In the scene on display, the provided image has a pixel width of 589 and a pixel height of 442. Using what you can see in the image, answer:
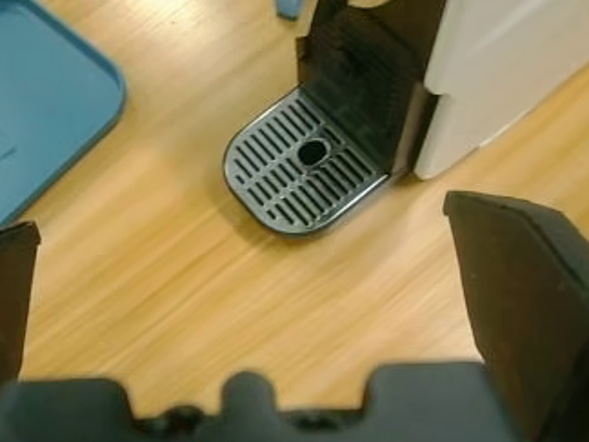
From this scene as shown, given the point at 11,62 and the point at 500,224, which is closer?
the point at 500,224

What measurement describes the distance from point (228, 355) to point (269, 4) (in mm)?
256

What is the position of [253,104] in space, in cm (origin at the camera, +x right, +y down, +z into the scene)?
(-2.8, -7.9, 37.4)

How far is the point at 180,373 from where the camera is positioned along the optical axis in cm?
30.6

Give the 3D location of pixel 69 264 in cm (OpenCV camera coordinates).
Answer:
(-14.5, 2.8, 33.5)

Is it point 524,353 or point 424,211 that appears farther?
point 424,211

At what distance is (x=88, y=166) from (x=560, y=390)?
1.109ft

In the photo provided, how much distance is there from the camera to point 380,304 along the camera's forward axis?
31.7 cm

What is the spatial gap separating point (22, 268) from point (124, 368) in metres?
0.222

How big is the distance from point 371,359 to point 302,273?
64mm

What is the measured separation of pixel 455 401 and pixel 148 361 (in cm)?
28.3

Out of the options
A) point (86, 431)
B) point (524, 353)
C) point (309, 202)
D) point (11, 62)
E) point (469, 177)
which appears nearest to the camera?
point (86, 431)

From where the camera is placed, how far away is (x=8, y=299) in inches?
3.90

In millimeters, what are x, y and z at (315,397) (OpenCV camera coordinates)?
(12, 99, 298)

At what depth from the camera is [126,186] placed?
0.355 meters

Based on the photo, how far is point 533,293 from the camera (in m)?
0.092

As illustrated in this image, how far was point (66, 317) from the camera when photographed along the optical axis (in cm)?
32.2

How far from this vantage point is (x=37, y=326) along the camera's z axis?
0.321m

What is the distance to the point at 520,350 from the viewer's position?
9.6cm

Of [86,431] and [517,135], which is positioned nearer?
[86,431]

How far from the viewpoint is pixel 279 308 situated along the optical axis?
31.9 cm

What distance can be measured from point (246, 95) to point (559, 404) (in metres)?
0.323

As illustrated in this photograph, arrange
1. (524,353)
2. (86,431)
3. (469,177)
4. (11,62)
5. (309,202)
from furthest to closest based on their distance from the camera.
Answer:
(11,62), (469,177), (309,202), (524,353), (86,431)
